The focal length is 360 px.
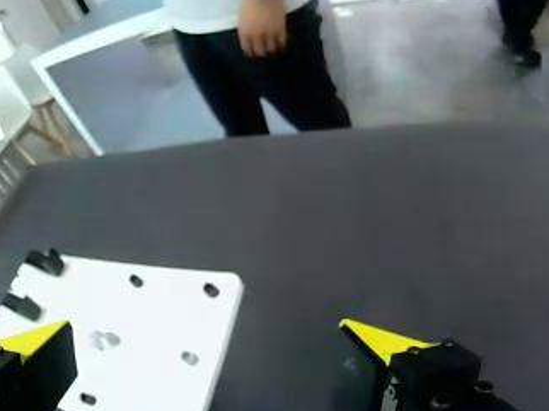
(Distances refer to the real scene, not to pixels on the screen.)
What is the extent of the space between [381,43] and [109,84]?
1586 mm

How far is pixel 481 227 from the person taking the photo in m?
0.265

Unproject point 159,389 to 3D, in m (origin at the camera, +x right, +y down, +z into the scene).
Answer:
(-0.085, 0.145, 0.245)

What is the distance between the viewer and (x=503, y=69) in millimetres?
1488

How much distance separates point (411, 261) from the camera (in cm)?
26.9

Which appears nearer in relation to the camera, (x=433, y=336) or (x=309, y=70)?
(x=433, y=336)

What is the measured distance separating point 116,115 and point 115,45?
419 mm

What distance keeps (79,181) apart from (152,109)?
1.697 m

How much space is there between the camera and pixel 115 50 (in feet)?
5.913

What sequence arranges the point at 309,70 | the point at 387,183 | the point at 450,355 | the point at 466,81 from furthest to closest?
the point at 466,81 > the point at 309,70 > the point at 387,183 > the point at 450,355

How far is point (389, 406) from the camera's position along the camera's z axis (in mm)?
79

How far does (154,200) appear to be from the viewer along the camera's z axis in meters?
0.400

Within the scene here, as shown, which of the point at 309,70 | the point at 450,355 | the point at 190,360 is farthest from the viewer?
the point at 309,70

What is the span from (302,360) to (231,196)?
0.619 ft

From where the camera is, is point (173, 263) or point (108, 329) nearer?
point (108, 329)

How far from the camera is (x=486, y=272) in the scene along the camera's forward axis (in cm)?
24.1

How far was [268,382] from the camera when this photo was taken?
238 millimetres

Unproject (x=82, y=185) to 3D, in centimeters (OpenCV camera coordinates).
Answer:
(-27.3, -3.0, 46.6)

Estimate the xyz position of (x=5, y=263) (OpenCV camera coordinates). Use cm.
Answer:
(-37.2, 8.4, 40.0)

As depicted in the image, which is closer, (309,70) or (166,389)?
(166,389)

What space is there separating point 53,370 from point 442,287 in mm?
252

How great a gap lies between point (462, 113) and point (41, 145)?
2594 mm

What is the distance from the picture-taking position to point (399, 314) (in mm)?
245
